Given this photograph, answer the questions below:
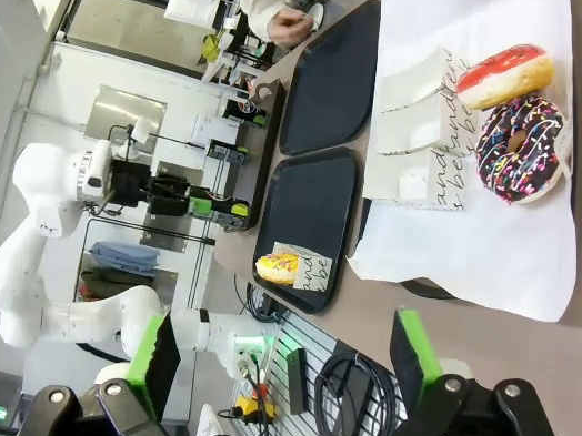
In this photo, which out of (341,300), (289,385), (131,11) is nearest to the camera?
(341,300)

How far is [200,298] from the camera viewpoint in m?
4.377

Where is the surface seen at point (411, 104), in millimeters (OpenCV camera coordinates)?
(132, -123, 415)

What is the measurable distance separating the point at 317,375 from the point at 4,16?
348.3 centimetres

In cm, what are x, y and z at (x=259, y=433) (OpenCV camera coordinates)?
(-7.7, 56.0, 94.1)

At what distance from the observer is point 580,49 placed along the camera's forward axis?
0.905 feet

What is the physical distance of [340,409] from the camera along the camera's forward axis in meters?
0.712

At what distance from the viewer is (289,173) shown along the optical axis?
82.3cm

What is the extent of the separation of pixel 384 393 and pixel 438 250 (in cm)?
35.0

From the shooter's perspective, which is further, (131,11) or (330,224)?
(131,11)

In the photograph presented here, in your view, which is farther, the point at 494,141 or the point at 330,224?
the point at 330,224

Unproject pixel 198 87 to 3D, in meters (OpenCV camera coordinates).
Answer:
(-0.989, -1.408, 4.085)

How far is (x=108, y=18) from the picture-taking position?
3.682 meters

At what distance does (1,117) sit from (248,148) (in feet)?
10.470

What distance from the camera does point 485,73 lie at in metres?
0.292

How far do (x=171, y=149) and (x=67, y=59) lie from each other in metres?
1.528

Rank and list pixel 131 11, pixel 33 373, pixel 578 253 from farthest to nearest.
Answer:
pixel 131 11
pixel 33 373
pixel 578 253

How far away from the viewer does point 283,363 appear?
0.969 metres

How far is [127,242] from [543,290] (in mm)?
4197

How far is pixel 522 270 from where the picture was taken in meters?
0.296

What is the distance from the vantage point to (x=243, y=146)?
3.851 ft

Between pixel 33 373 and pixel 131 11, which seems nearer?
pixel 33 373

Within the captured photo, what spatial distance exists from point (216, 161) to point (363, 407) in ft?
12.627
